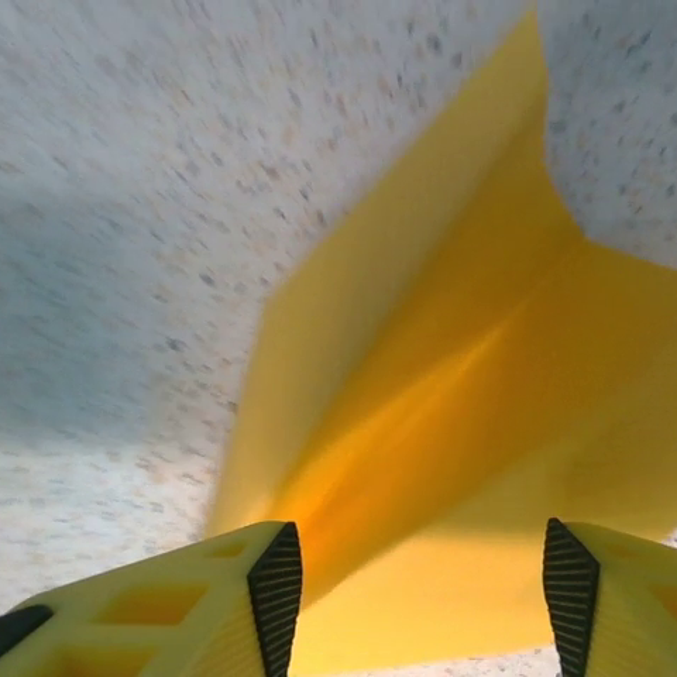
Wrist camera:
How far ahead, along the approach direction, is the plane @ [525, 381] from the gripper fingers? [centimeters] Tell me briefly. 6.4 centimeters along the approach axis.
sideways offset the plane @ [525, 381] vs gripper
[centimeters] Tell me briefly. For the plane @ [525, 381]: 2.8 centimeters to the right.
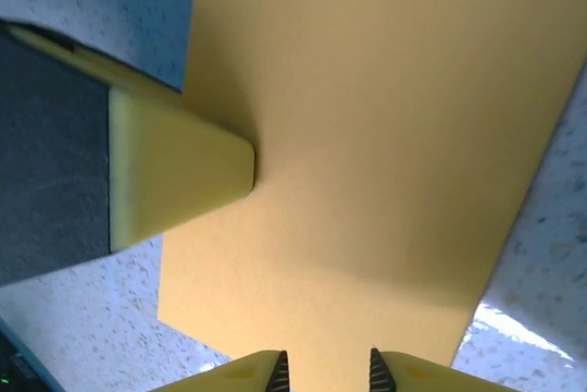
How far ahead, along the approach direction, is the paper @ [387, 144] from the gripper fingers? [centimeters] Tell me briefly. 4.5 centimeters along the approach axis.
sideways offset the paper vs gripper
[centimeters] Tell me briefly. For the paper: 1.6 centimeters to the right.
